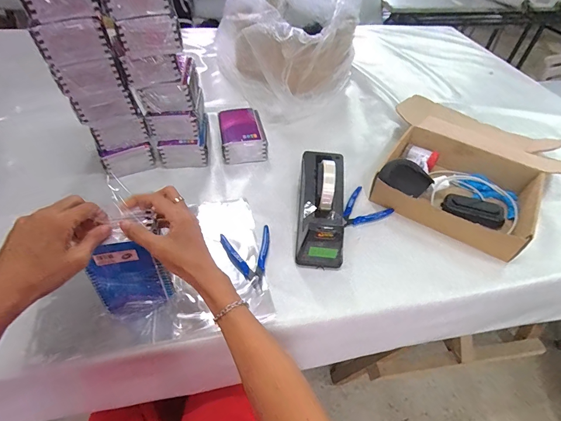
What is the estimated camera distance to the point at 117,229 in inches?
15.63

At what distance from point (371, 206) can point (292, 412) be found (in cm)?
43.1

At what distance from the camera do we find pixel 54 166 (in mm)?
688

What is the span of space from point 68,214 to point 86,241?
0.034 meters

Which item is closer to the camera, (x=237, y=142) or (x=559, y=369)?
(x=237, y=142)

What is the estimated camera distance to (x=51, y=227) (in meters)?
0.331

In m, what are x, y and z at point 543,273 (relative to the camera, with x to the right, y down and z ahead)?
(0.446, 0.106, 0.550)

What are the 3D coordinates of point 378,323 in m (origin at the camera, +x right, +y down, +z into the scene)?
(0.158, 0.182, 0.523)

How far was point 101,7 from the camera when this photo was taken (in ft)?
1.460

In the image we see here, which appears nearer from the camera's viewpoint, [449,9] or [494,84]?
[494,84]

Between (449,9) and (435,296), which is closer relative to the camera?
(435,296)

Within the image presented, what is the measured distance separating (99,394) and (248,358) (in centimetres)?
27.2

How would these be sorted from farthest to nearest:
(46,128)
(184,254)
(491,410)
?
(491,410)
(46,128)
(184,254)

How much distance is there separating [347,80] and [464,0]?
1464mm

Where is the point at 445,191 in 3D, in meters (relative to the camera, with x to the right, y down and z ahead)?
(0.334, -0.038, 0.656)

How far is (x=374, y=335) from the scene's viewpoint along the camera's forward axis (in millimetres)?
549

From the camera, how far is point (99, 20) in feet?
1.471

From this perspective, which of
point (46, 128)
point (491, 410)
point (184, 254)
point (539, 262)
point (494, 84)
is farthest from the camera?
point (491, 410)

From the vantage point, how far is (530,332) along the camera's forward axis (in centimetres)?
103.8

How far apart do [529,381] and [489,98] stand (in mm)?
991

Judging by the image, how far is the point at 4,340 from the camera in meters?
0.418

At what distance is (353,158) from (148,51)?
44.7 cm

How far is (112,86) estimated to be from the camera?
1.721 feet
